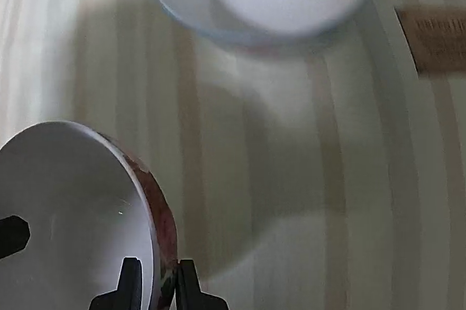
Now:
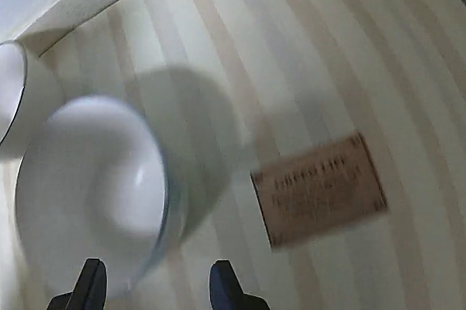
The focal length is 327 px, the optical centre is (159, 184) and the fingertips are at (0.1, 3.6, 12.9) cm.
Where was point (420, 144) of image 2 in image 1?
out of view
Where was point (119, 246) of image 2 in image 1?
[250, 34]
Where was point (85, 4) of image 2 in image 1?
out of view
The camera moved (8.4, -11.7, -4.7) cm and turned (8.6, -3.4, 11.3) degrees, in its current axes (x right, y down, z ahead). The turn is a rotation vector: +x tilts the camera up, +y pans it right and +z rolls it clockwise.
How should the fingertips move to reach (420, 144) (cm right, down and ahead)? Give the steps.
Same point in image 1: out of view, so can't triangulate
Depth: about 15.3 cm
Right of the camera: about 16.2 cm
Down from the camera: about -2.5 cm
From the fingertips = (right, down, depth) - fingertips = (16.2, -2.5, 15.3) - (0.1, 3.6, 12.9) = (16.1, -6.1, 2.4) cm
If I closed now, would that point be between the fingertips? no
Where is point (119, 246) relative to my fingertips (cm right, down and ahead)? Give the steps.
Same point in image 1: (250, 34)
Lens distortion: too large to triangulate
Depth: about 23.3 cm
Right of the camera = (x - centre x) * depth / focal length = (119 - 159) * 23.3 / 327 = -2.9 cm
Down from the camera = (y - centre y) * depth / focal length = (246 - 184) * 23.3 / 327 = 4.4 cm
From the fingertips = (right, down, depth) - fingertips = (-2.9, 4.4, 23.3) - (0.1, 3.6, 12.9) = (-3.0, 0.8, 10.4) cm
If I closed now, would that point be between the fingertips? no
